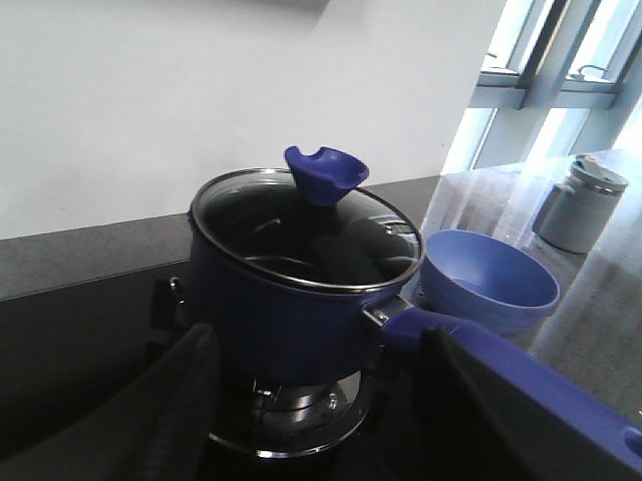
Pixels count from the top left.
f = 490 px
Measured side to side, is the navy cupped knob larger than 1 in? yep
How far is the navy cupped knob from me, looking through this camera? 13.6 in
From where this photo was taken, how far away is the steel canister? 29.2 in
